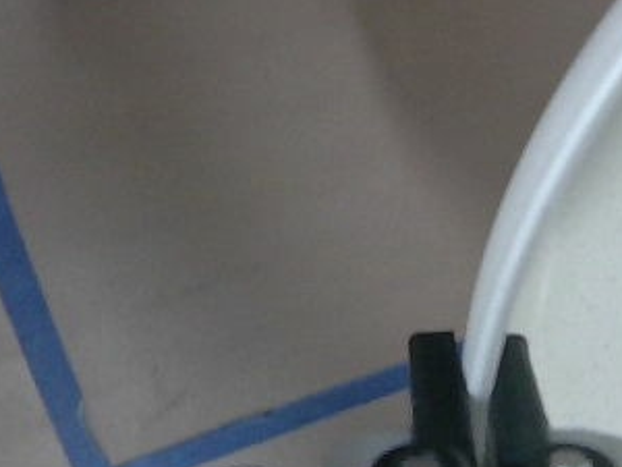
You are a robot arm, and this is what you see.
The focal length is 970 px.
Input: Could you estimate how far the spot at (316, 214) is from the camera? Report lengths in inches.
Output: 10.7 in
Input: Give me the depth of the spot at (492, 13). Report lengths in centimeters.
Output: 25.9 cm
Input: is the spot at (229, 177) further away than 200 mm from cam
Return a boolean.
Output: true
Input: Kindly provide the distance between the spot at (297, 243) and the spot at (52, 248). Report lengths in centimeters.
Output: 6.5 cm
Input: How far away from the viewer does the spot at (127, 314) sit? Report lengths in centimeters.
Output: 27.1 cm
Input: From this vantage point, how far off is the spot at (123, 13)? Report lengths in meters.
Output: 0.237 m
